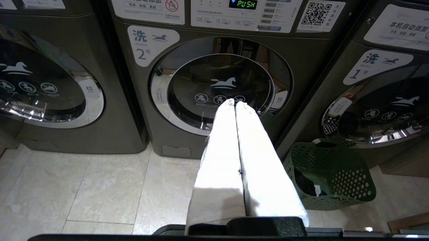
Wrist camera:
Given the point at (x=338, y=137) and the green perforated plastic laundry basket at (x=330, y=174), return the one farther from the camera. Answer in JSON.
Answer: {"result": "green perforated plastic laundry basket at (x=330, y=174)"}
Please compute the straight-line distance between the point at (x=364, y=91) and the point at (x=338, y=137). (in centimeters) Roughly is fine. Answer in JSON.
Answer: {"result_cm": 30}
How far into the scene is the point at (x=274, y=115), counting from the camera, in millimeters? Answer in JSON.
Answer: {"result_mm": 962}
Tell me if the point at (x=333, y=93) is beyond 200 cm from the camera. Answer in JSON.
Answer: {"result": false}
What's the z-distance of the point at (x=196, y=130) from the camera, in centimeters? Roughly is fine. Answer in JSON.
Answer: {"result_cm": 103}
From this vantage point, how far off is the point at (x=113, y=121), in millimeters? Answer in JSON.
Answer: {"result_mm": 1021}
